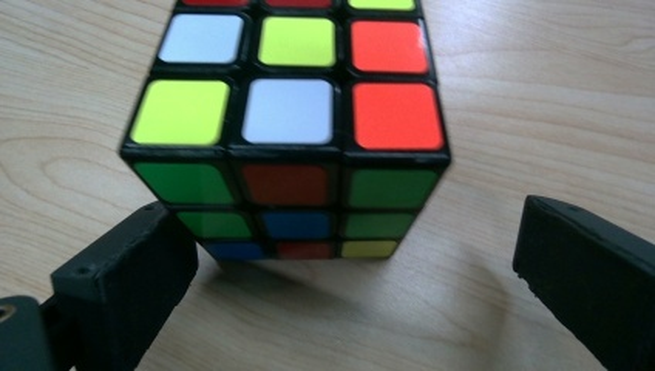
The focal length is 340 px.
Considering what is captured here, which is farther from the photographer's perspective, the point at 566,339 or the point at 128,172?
the point at 128,172

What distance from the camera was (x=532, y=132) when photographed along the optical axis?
0.130 meters

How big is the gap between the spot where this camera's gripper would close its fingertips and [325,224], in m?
0.036

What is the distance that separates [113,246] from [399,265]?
2.97 inches

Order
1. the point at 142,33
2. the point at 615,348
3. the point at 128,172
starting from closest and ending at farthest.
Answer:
the point at 615,348
the point at 128,172
the point at 142,33

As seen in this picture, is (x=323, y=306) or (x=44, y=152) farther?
(x=44, y=152)

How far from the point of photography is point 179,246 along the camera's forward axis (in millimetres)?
77

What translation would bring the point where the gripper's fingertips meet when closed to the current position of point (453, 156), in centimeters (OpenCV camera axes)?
(3.8, -1.7, 1.1)

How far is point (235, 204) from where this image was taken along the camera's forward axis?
0.223 feet

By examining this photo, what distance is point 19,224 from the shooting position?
0.351ft

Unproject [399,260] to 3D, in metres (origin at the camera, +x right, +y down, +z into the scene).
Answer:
(0.023, 0.023, 0.104)

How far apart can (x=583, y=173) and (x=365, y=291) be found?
0.091m

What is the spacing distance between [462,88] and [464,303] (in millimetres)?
88

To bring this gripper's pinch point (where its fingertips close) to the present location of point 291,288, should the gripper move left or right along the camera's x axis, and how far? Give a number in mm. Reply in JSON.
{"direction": "left", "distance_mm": 19}

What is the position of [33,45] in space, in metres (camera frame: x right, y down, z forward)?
(-0.130, -0.062, 0.148)

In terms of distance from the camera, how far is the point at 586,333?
2.61 inches

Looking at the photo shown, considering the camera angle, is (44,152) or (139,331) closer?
(139,331)

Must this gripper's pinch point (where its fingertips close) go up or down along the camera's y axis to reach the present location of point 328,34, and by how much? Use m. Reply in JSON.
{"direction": "up", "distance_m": 0.034}

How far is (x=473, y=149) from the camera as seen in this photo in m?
0.125

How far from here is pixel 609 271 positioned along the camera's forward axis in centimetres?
6.0

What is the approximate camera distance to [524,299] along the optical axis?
99 millimetres

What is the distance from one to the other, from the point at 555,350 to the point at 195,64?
11.4 cm

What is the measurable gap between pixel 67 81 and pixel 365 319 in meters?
0.150

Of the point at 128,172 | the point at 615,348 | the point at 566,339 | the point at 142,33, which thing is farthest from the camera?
the point at 142,33

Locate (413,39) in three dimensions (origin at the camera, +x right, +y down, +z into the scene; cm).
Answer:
(1.6, -2.6, 6.0)

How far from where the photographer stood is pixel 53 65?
0.142 m
